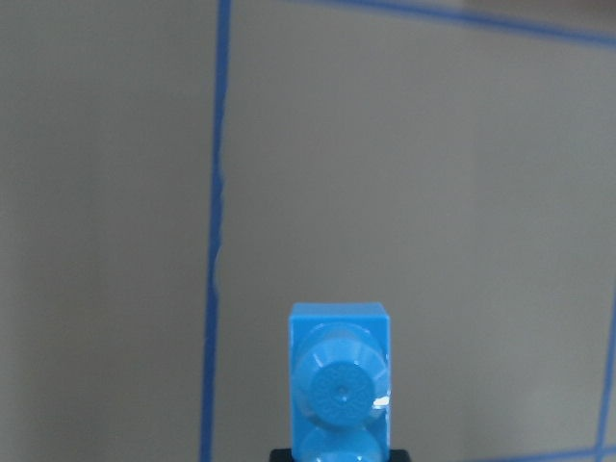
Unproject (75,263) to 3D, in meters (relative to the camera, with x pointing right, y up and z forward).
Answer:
(-0.174, -0.022, 0.334)

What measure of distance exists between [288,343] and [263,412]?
6.2cm

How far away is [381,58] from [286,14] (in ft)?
0.28

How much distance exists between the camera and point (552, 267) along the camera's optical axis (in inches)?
16.80

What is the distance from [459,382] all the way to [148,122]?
350 mm

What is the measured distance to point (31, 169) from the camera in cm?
32.0

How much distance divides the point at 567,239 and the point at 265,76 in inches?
12.55

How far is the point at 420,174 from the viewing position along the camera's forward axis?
0.39 meters

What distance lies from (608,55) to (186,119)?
39.3cm

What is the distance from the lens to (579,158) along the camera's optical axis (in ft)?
1.39

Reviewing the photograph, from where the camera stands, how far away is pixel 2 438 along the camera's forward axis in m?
0.33

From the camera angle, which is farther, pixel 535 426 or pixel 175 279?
pixel 535 426

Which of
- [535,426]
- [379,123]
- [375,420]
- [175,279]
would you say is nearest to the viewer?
[375,420]

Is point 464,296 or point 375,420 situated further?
point 464,296

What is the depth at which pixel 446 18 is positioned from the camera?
0.38 metres

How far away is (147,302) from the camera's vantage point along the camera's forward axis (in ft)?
1.14

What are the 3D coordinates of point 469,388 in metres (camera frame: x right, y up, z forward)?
(0.150, -0.145, 0.418)

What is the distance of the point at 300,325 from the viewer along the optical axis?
0.15m

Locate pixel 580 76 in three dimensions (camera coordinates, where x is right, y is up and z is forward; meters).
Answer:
(0.254, 0.146, 0.415)

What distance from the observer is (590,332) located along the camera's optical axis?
0.44 m

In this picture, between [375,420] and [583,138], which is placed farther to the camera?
[583,138]

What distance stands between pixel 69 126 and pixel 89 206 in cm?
5.9

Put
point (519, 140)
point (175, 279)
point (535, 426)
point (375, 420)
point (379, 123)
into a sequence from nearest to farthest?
1. point (375, 420)
2. point (175, 279)
3. point (379, 123)
4. point (519, 140)
5. point (535, 426)
